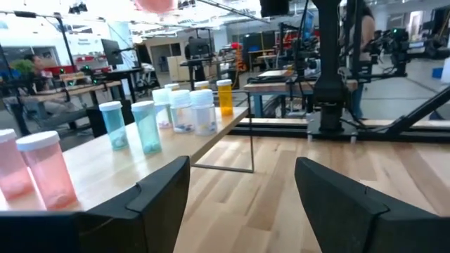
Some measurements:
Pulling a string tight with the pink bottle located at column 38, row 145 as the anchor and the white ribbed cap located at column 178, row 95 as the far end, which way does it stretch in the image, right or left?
right

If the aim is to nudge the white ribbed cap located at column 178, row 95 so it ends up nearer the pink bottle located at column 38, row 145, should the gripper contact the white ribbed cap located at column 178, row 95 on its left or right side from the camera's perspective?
right

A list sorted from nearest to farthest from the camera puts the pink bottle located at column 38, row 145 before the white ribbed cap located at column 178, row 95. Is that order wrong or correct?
correct

